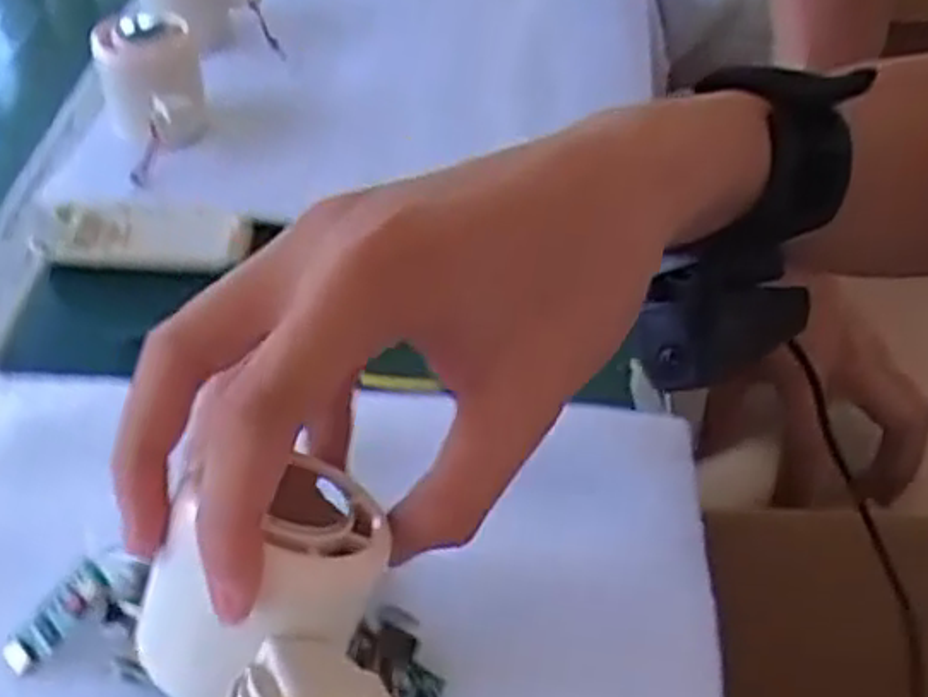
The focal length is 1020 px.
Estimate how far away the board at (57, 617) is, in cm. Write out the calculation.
Edge pixels: (8, 668), (105, 573)
Physical span ≈ 4.2 cm
Span in pixels = √((105 - 8)² + (668 - 573)²) = 136 px
Distance from the camera = focal length × physical span / span in pixels = 1020 × 4.2 / 136 = 31.5 cm
